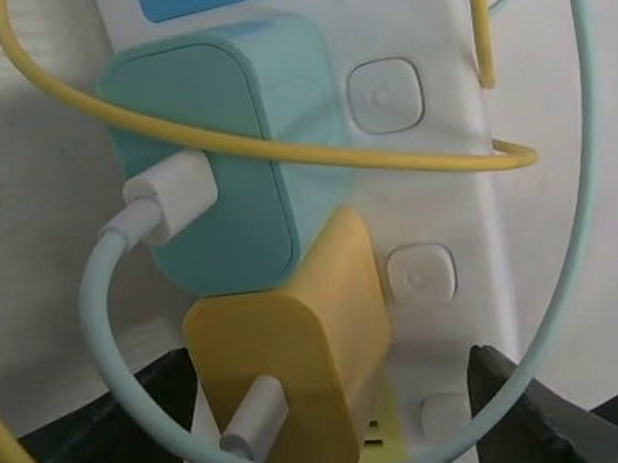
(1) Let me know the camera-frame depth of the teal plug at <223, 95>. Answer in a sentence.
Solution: Its depth is about 10.3 cm.
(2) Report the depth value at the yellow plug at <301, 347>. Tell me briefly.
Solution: 11.4 cm.
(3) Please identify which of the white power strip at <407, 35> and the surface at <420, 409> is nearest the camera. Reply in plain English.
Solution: The white power strip at <407, 35>, by the look of it.
